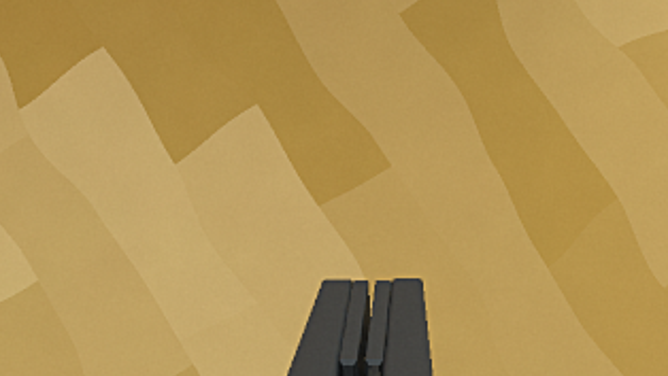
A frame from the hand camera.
Is the spot at pixel (194,98) out past 20 inches from the camera? Reply YES or NO. NO
What depth does the camera see the spot at pixel (326,226) at, in inches? Approximately 7.3 inches
the depth at the spot at pixel (215,41), in inches? Approximately 7.4 inches
camera to the spot at pixel (26,1) distance pls
(in inches) Approximately 7.5 inches
Depth estimate for the spot at pixel (92,243), please. (in inches) Approximately 7.4 inches
Work out how far the spot at pixel (424,200) is from the camera's viewpoint. (in inches) Approximately 7.2 inches
Tell me the distance between the camera and the spot at pixel (511,160). (in inches) Approximately 7.2 inches
